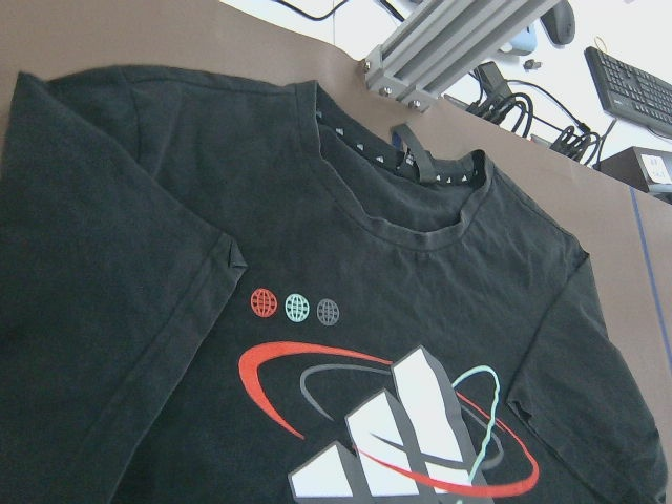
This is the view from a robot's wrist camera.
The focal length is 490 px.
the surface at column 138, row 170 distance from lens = 0.268 m
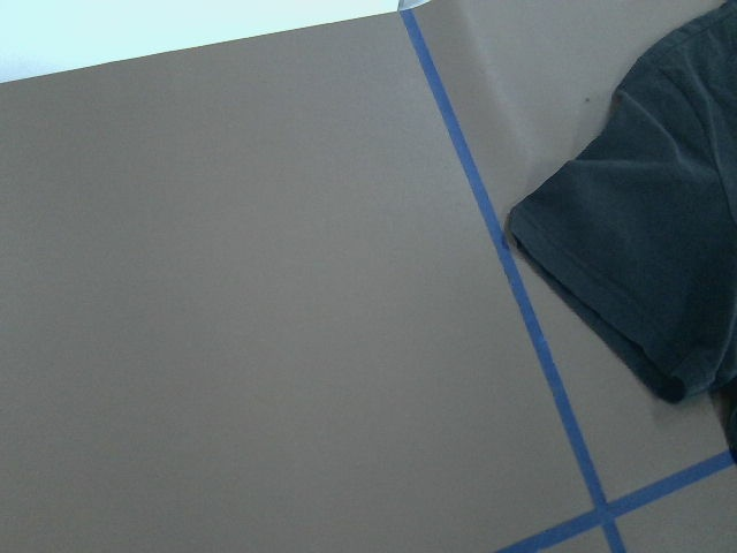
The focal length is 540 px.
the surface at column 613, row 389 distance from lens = 0.373 m
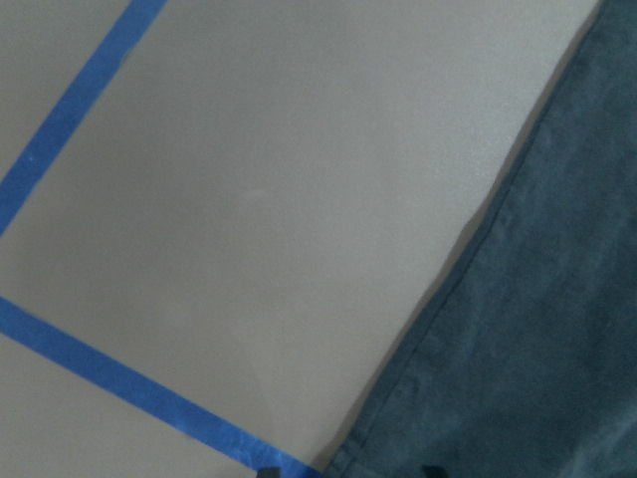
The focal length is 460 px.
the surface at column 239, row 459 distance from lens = 0.159 m
